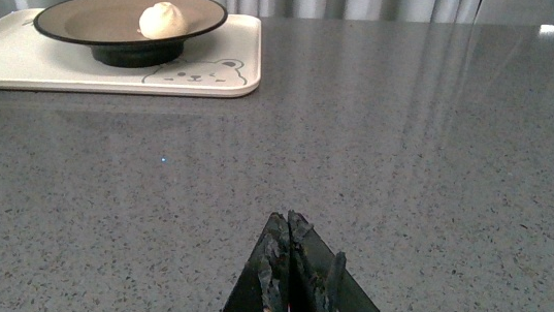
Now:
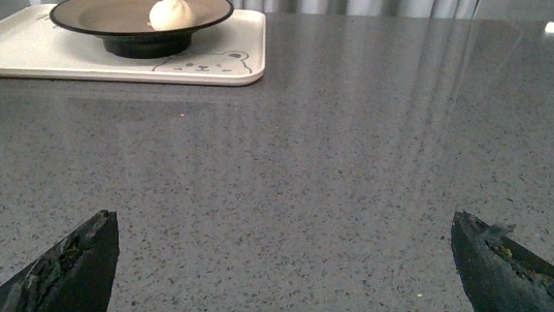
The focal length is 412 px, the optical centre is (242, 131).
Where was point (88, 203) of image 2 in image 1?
[68, 233]
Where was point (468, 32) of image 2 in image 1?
[469, 37]
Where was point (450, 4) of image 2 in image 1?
[451, 8]
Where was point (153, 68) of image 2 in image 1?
[142, 79]
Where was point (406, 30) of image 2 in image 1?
[406, 36]
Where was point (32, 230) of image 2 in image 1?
[5, 267]
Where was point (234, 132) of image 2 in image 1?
[228, 150]
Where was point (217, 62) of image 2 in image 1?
[210, 71]
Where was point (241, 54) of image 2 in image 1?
[236, 62]
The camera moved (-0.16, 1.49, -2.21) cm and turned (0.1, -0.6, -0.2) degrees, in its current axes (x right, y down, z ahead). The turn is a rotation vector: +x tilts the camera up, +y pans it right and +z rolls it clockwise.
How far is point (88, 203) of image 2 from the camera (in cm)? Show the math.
Match in image 1: (68, 233)
Lens distortion: small
With the camera's turn undone = (68, 233) rotated by (-0.1, 0.6, 0.2) degrees = (73, 233)
Parallax in y = 233 - 203 = 30 px
Pixels from centre = 233 - 131 = 102 px
Depth = (focal length · move down - pixels from centre · move ahead) / parallax = (412 · 1.49 - 102 · (-2.21)) / 30 = (613.88 - (-225.42)) / 30 = 839.3 / 30 = 28.0 cm
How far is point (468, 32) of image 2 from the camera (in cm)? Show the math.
Match in image 1: (469, 37)
Lens distortion: small
With the camera's turn undone = (469, 37) rotated by (-0.1, 0.6, 0.2) degrees = (475, 38)
Parallax in x = 475 - 468 = 7 px, too small to triangulate
Depth by eye ≈ 62.8 cm
